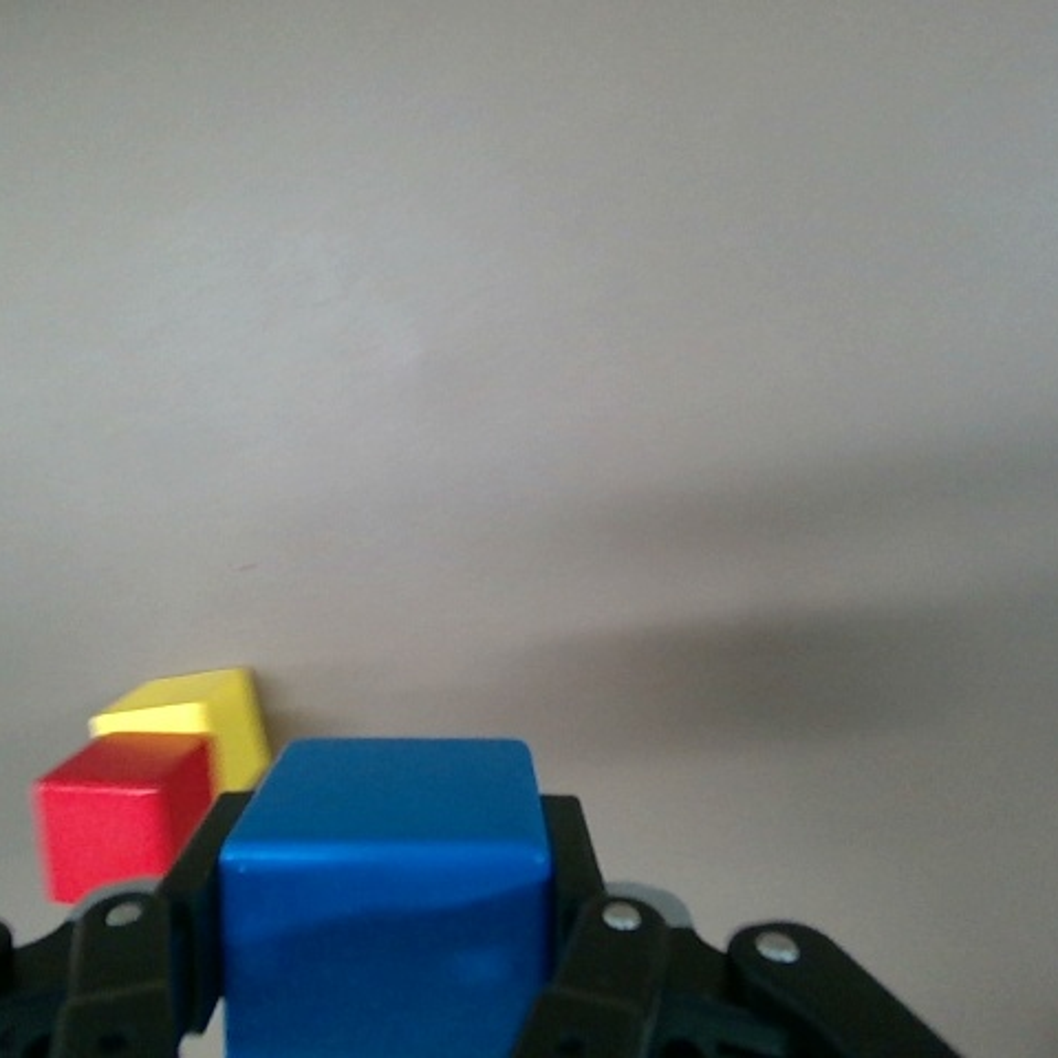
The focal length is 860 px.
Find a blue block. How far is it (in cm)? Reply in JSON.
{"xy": [389, 860], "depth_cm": 12.7}
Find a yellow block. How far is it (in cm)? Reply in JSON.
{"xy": [206, 704], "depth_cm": 35.3}
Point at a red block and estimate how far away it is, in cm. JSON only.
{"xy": [117, 810], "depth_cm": 30.6}
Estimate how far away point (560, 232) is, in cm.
34.1
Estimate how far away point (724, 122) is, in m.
0.326
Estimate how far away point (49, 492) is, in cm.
39.0
